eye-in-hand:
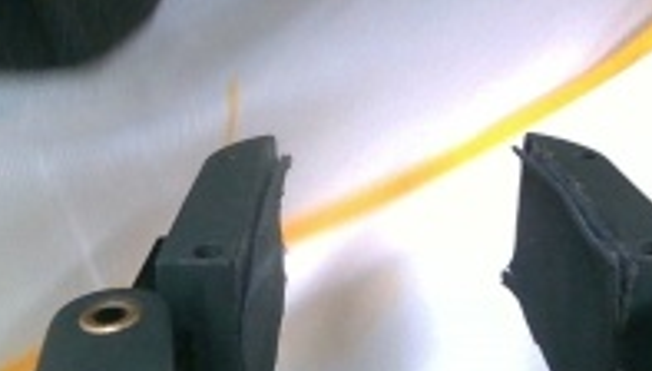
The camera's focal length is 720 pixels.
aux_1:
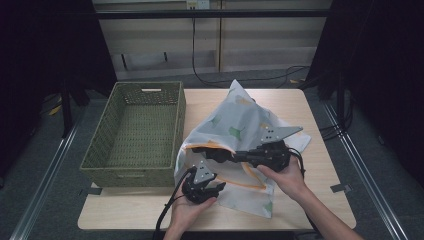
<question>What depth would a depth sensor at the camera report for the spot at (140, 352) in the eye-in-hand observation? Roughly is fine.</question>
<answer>Estimated at 0.07m.</answer>
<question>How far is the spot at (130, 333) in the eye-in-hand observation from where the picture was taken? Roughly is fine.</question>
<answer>It's roughly 0.07m from the lens.</answer>
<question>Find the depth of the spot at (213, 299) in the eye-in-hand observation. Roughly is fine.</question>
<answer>The camera is 0.07m from the spot at (213, 299) in the eye-in-hand observation.</answer>
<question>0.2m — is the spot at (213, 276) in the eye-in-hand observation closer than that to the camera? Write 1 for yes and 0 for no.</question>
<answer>1</answer>
